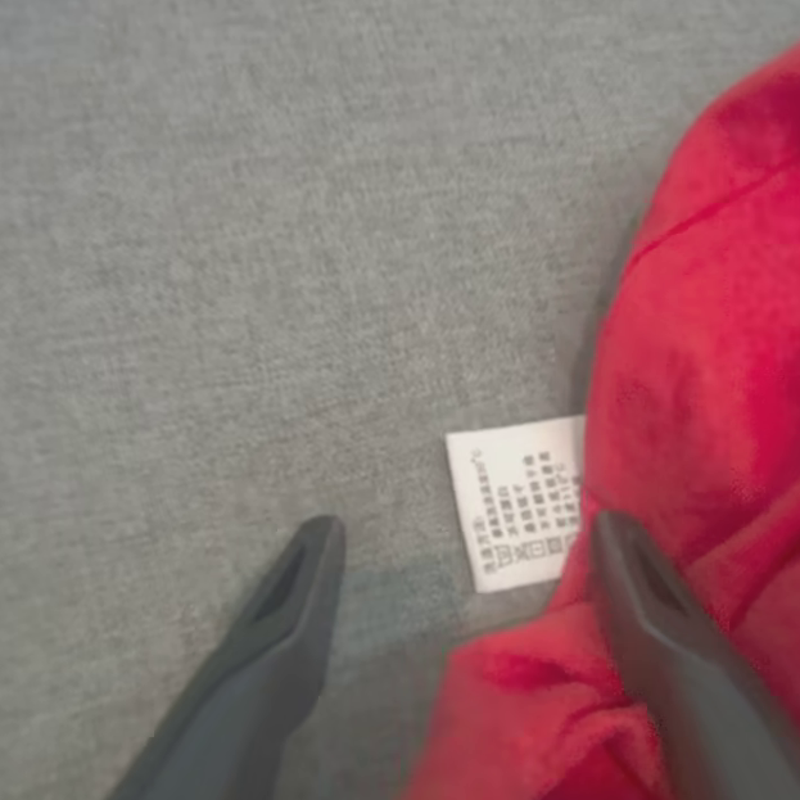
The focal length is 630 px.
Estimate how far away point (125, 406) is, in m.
0.092
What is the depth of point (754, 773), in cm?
6.3
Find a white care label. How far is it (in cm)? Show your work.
Pixel: (518, 500)
Edges: (512, 425), (534, 583)
Size in pixels = √((534 − 512)² + (583 − 425)²) = 160 px
Real size ≈ 2.6 cm
Depth = focal length × real size / size in pixels = 630 × 2.6 / 160 = 10.2 cm
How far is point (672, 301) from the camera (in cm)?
10.6
